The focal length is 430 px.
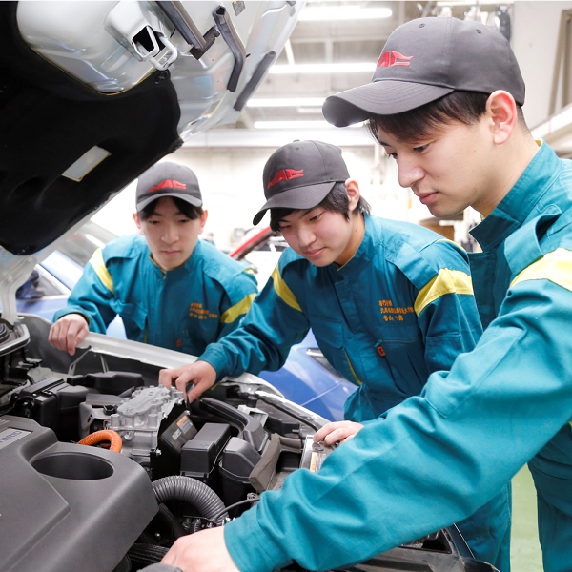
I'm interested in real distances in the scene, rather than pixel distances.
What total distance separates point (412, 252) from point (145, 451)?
96 centimetres

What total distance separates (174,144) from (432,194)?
0.83 m

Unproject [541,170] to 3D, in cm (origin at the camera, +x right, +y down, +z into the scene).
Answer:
(46, -21, 78)

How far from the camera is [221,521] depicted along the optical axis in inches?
34.6

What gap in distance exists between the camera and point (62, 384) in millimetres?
1281

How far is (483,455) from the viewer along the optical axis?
1.88ft

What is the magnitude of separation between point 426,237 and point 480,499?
96cm

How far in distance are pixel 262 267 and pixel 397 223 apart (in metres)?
2.46

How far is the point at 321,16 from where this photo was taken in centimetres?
521

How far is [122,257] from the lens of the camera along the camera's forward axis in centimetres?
209

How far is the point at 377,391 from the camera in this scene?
1.51 m

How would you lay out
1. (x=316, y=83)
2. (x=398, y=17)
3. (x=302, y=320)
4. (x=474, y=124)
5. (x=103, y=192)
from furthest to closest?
(x=316, y=83) → (x=398, y=17) → (x=302, y=320) → (x=103, y=192) → (x=474, y=124)

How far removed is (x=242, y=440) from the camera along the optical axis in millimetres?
1055

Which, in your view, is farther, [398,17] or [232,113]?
[398,17]

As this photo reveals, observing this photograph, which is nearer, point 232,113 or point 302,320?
point 232,113

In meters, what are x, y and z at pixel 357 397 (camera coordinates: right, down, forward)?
(0.27, 0.43, 1.65)

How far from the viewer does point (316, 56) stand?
24.2ft

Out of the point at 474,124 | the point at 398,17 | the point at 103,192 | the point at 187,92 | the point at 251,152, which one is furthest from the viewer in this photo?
the point at 251,152

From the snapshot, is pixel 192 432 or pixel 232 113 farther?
pixel 232 113

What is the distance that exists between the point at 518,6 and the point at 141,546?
159 inches

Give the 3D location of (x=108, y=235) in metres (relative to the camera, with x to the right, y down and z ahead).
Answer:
(-1.27, -0.36, 3.06)

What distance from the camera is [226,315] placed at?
200cm

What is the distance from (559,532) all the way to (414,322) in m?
0.66
